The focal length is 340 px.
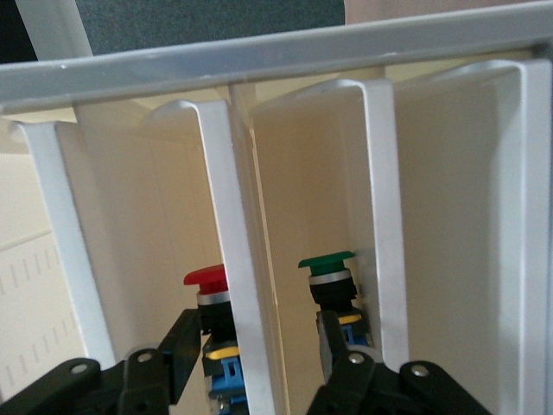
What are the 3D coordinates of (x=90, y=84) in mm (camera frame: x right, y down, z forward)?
(-68, -46, 120)

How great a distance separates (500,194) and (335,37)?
115 mm

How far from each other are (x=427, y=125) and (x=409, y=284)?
0.439 feet

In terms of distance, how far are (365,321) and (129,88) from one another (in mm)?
179

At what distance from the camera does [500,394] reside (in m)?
0.188

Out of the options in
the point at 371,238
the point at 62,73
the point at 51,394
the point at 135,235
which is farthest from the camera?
the point at 135,235

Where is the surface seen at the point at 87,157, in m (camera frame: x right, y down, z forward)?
(-0.083, -0.023, 0.143)

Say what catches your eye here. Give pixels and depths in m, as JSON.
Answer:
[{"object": "red-capped button", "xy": [207, 279], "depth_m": 0.178}, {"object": "white divider", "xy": [233, 225], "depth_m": 0.137}, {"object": "green-capped button", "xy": [327, 262], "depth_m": 0.217}]

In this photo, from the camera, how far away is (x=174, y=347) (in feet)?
0.412

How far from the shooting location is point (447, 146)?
0.211 m

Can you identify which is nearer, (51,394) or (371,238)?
(51,394)

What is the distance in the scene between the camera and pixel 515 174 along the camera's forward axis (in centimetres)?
15.2

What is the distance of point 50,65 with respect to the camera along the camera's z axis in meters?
0.117

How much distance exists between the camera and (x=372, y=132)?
0.136 meters

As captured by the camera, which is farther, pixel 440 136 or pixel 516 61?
pixel 440 136

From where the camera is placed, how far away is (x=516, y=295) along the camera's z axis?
16.2cm

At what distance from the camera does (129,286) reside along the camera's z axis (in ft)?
0.534

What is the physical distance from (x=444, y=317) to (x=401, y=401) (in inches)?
6.67
